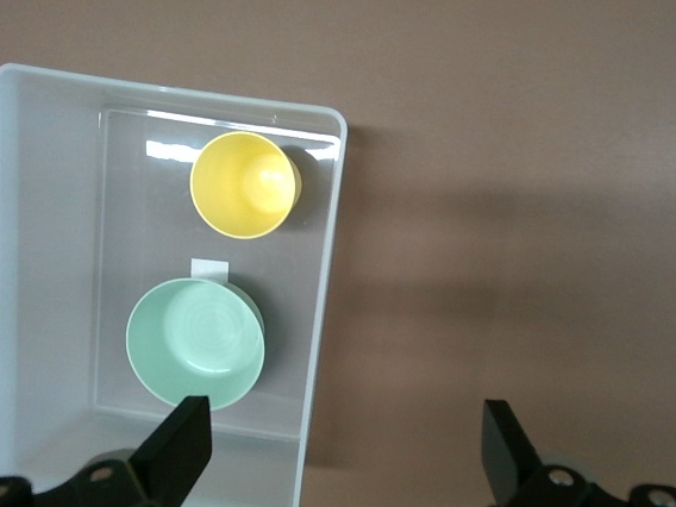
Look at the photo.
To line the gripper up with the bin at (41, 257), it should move 0.26 m left and 0.04 m up.
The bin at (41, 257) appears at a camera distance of 0.37 m.
